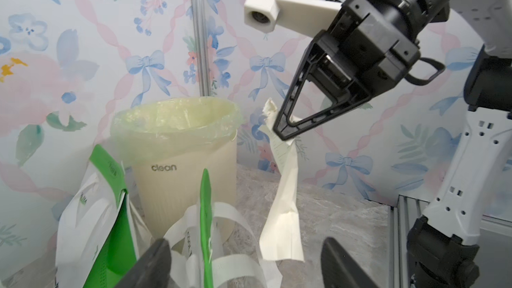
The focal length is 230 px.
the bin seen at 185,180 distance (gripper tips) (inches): 15
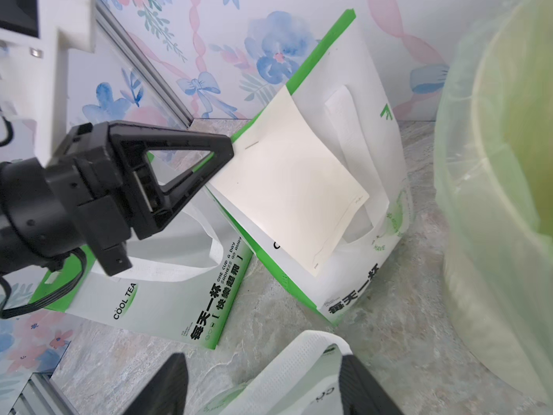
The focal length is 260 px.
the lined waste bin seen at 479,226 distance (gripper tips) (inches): 5
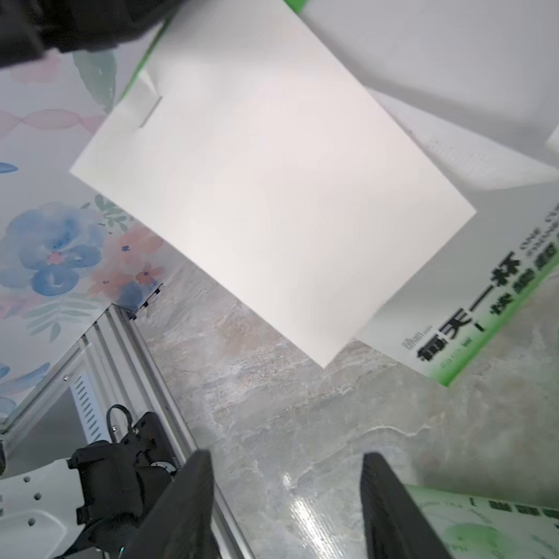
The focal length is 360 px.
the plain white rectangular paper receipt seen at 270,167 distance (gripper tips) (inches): 4
